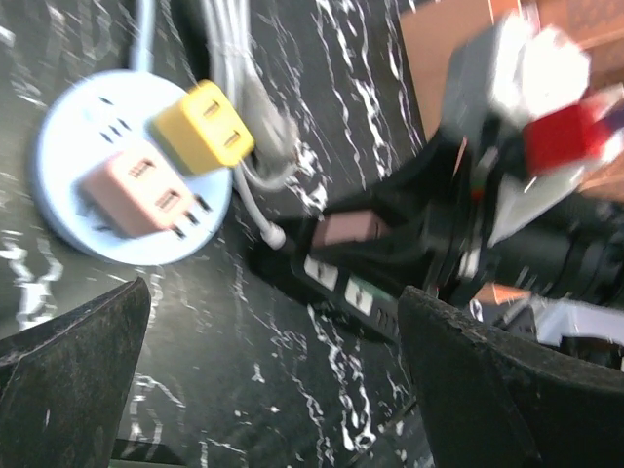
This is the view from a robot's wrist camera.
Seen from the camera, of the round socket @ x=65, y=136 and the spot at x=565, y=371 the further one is the round socket @ x=65, y=136.
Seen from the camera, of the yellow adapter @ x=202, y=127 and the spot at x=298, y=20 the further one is the spot at x=298, y=20.
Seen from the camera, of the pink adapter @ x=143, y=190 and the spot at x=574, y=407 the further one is the pink adapter @ x=143, y=190.
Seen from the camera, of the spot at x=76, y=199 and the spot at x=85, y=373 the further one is the spot at x=76, y=199.
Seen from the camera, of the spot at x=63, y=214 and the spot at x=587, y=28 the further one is the spot at x=587, y=28.
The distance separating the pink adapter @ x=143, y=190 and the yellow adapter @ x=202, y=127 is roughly 4.4 cm.
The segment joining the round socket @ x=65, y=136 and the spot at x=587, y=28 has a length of 67.1 cm.
